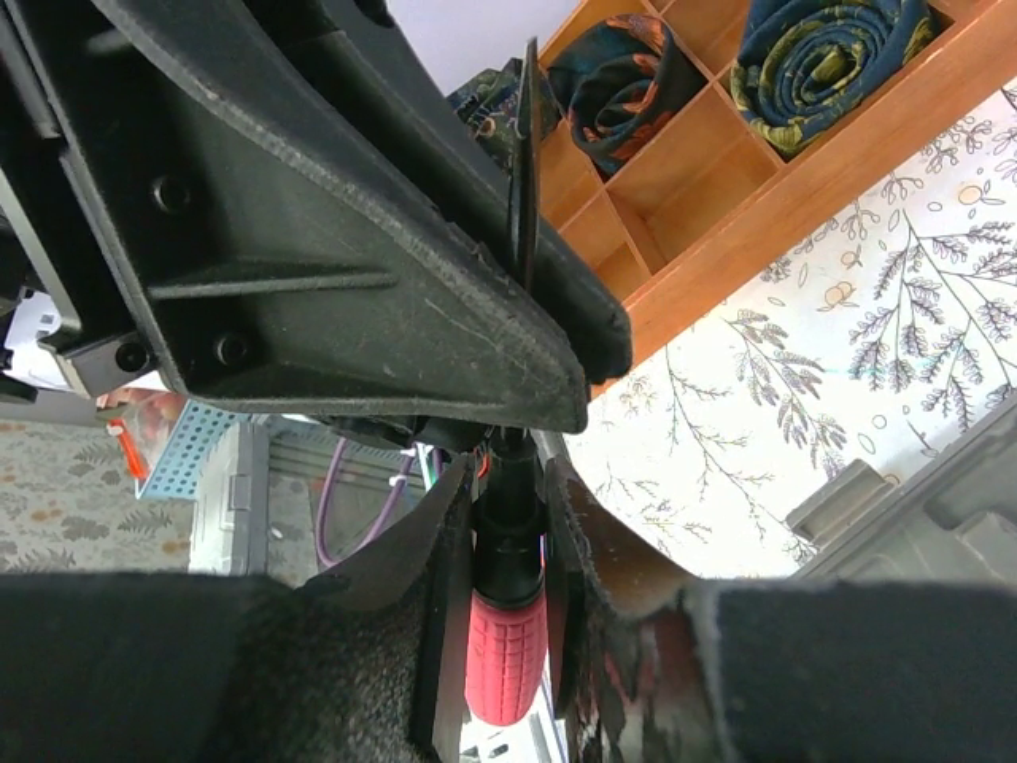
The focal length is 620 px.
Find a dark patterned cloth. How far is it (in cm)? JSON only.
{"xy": [623, 78], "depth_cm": 38.8}
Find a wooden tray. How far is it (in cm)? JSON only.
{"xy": [707, 205], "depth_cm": 37.8}
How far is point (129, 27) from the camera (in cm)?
8.3
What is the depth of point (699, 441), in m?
0.34
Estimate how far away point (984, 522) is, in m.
0.23
